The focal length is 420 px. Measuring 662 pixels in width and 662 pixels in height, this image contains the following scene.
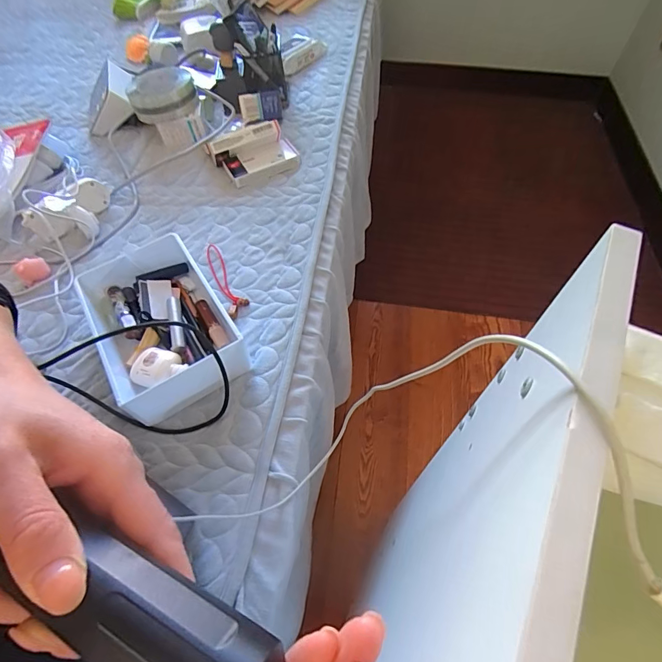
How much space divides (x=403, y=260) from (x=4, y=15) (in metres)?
1.26

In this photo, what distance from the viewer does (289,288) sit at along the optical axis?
582mm

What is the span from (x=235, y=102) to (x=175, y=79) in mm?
113

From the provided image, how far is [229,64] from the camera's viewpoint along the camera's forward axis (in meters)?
0.80

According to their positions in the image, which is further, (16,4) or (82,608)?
(16,4)

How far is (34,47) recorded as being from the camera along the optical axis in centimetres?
102.0

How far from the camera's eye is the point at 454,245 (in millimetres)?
1279

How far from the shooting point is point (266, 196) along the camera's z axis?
700 mm

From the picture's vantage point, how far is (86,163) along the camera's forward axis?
2.586 feet

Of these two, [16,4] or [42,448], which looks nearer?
[42,448]

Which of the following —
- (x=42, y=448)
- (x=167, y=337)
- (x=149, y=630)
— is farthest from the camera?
(x=167, y=337)

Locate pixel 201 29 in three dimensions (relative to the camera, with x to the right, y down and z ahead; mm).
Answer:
(-286, -664, 919)

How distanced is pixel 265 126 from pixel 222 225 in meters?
0.20

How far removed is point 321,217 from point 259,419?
13.66 inches

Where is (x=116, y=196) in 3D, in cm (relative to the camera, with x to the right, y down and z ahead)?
(-37.6, -23.5, 73.2)

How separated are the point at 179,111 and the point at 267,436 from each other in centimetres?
63.6

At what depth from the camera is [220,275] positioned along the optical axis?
612 millimetres

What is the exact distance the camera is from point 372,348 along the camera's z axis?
1072 millimetres

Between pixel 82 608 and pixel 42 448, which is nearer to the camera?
pixel 82 608

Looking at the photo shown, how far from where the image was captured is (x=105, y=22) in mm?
1083

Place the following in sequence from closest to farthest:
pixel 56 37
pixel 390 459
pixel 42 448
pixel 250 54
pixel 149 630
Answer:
pixel 149 630 → pixel 42 448 → pixel 250 54 → pixel 390 459 → pixel 56 37

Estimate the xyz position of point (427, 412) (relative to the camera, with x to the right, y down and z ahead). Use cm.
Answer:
(22.3, 19.1, 96.9)

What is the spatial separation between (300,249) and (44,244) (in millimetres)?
409
